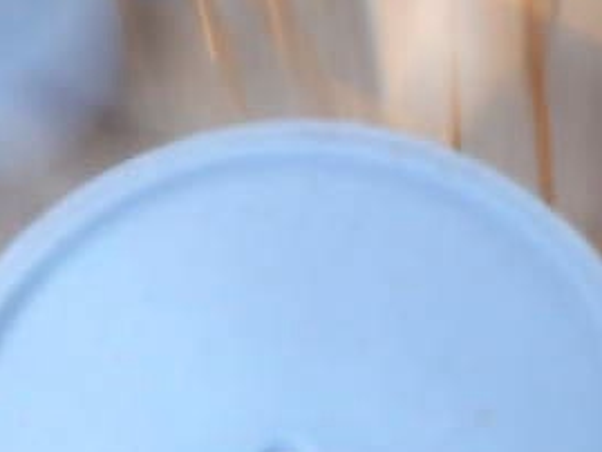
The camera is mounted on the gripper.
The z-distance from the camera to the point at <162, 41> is 14.6 in.
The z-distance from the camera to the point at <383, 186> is 3.4 in.
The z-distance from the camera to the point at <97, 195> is 3.4 in.
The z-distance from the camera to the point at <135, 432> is 3.1 in.
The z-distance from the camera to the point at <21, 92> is 12.2 in.
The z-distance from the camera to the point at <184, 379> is 3.2 in.
